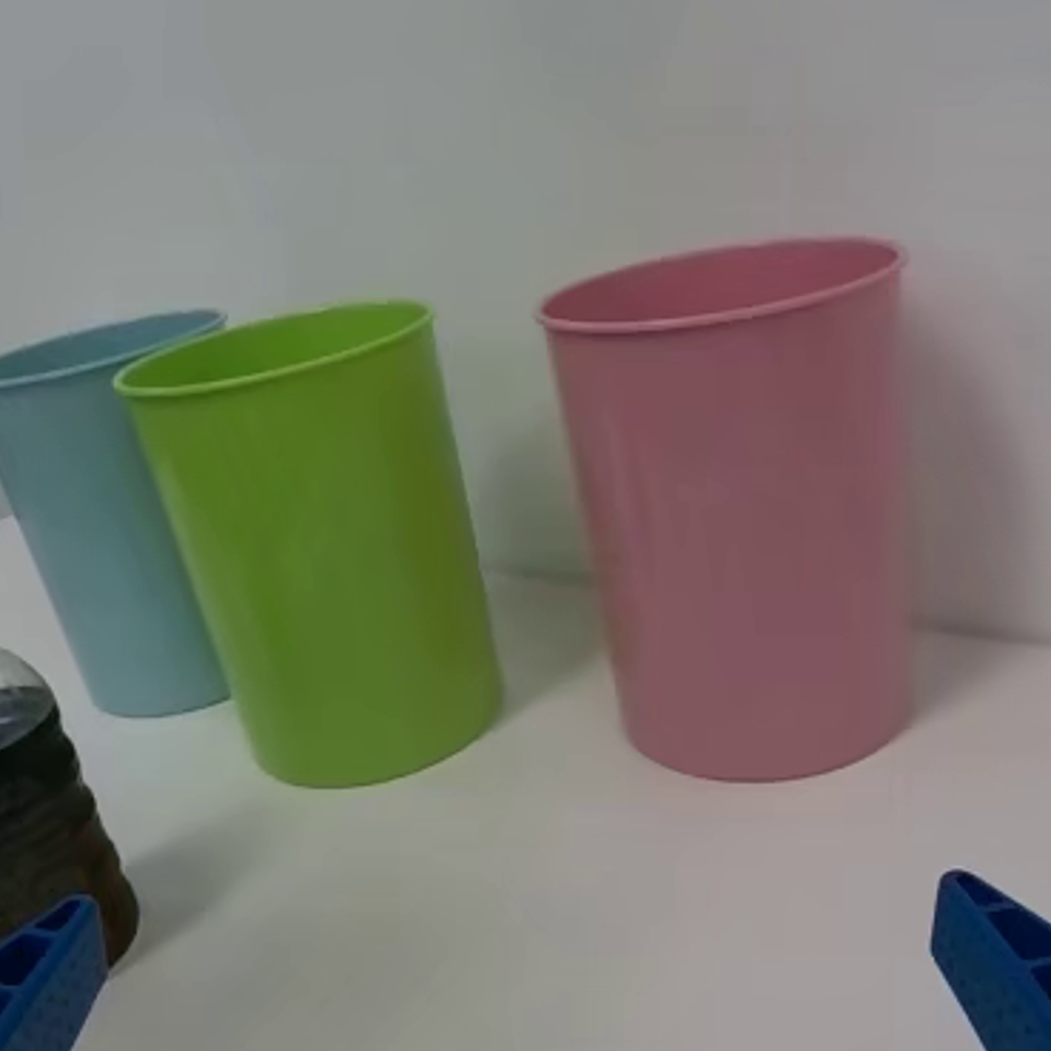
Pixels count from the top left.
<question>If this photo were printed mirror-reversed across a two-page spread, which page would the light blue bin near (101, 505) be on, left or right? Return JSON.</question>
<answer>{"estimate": "right"}</answer>
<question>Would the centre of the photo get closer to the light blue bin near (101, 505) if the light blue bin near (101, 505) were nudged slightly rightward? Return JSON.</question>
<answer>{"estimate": "yes"}</answer>
